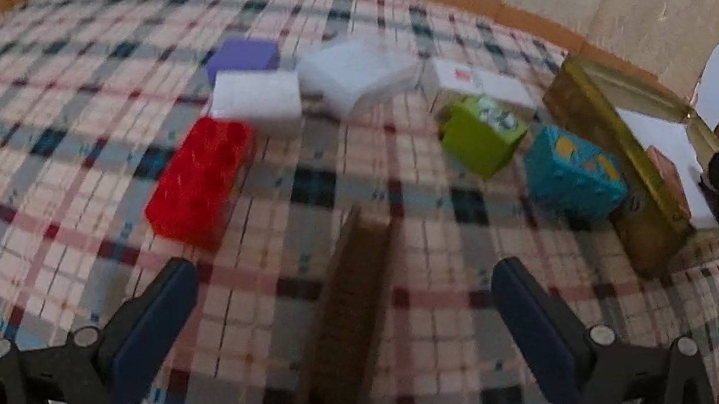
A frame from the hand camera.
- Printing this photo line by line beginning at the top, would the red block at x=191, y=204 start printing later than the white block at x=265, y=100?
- yes
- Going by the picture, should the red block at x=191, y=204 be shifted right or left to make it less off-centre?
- right
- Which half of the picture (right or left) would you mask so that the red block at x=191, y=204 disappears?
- left
